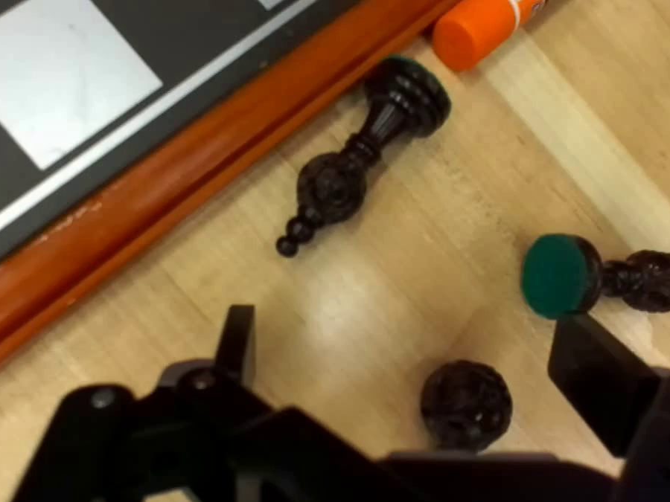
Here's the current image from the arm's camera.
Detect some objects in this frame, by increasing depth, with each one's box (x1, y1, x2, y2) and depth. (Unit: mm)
1. dark brown chess piece: [421, 361, 513, 453], 162 mm
2. dark brown chess piece: [276, 57, 451, 257], 163 mm
3. orange marker: [433, 0, 549, 71], 177 mm

